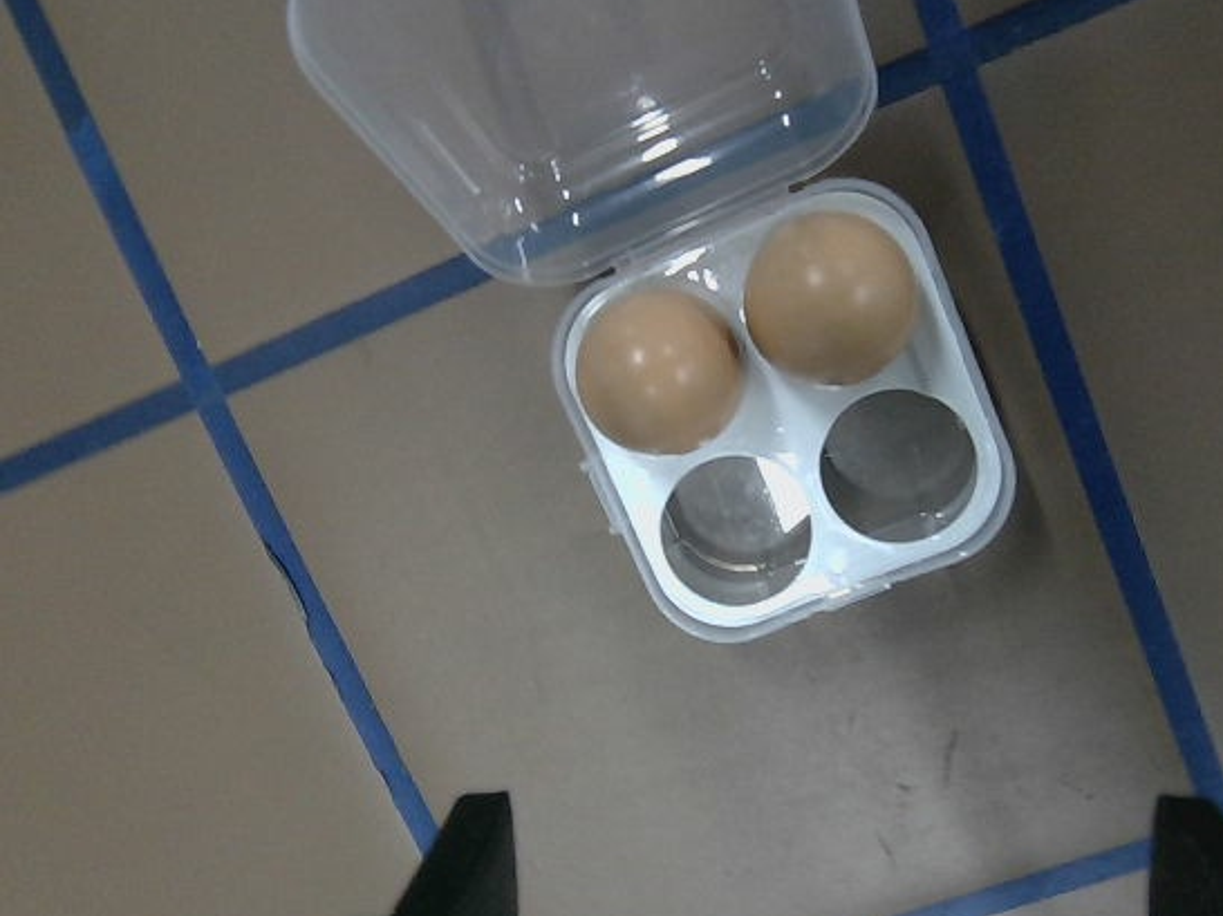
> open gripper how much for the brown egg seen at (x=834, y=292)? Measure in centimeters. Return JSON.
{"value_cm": 3.9}
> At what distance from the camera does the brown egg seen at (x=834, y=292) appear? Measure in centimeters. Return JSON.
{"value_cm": 23.4}
